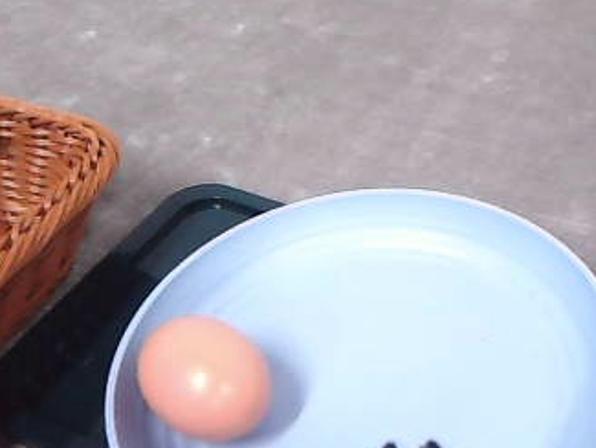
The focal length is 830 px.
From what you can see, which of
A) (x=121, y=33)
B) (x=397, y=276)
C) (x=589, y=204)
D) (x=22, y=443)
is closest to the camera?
(x=22, y=443)

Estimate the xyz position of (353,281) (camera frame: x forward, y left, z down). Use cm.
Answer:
(38.0, -2.5, 2.7)

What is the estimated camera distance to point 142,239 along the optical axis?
42.5cm

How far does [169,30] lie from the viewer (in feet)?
1.970

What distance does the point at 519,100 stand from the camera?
0.494 m

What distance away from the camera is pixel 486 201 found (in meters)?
0.429

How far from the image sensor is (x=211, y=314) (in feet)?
1.217

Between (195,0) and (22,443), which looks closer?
(22,443)

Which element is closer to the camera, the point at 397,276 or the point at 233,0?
the point at 397,276

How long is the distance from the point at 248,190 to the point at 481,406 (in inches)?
7.54

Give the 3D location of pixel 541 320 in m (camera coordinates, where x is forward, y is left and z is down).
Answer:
(0.342, -0.103, 0.041)

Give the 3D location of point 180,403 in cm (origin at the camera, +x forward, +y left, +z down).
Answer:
(30.1, 4.2, 6.4)

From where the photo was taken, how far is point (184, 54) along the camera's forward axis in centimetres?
57.4

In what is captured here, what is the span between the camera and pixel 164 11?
62.1cm

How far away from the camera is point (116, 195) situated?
18.37 inches

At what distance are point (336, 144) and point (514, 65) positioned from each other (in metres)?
0.135

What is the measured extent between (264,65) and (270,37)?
36 mm

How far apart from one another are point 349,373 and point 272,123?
0.203 metres

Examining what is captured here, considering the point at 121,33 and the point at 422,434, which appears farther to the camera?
the point at 121,33

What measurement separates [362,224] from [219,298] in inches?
2.95

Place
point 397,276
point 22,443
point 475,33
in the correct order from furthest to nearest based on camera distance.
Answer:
point 475,33
point 397,276
point 22,443

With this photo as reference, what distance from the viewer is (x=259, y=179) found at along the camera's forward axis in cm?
46.4

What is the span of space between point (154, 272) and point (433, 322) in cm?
14.0
